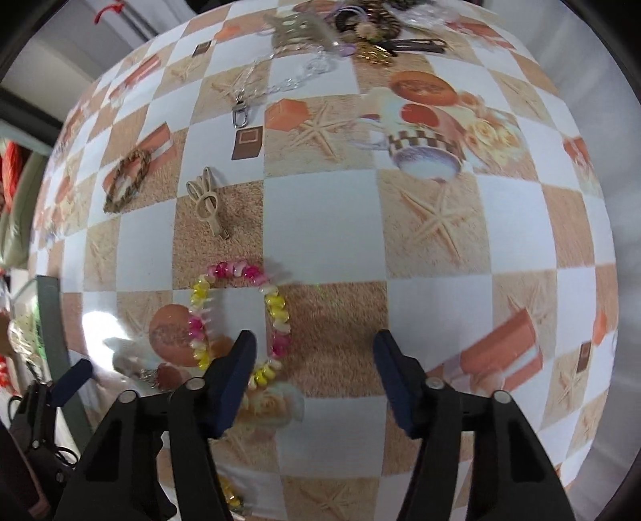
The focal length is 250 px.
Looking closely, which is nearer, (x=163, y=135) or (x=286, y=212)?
(x=286, y=212)

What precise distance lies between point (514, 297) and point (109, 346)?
0.305m

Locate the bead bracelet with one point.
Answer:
(240,317)

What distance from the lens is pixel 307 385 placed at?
0.421 feet

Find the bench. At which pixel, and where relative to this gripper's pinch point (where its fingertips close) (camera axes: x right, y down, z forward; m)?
(433,257), offset (0.064, -0.046, -0.005)

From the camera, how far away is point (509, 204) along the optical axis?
0.118 meters

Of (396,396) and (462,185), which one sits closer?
(396,396)

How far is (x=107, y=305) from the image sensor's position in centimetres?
15.3

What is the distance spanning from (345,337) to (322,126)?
129mm

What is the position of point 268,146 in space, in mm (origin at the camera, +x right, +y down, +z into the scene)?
(-29, -81, 141)

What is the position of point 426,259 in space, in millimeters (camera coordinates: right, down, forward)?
(61, -8, 125)

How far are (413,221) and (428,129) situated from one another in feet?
0.224

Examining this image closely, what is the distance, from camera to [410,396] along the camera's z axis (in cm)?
7.1

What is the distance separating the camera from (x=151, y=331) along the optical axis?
0.144 meters

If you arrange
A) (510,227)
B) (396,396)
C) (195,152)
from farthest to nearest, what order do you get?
(195,152) → (510,227) → (396,396)

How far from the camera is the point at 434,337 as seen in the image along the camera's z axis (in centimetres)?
12.1

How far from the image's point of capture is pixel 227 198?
0.142 metres

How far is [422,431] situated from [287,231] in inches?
4.57

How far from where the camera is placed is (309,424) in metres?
0.126
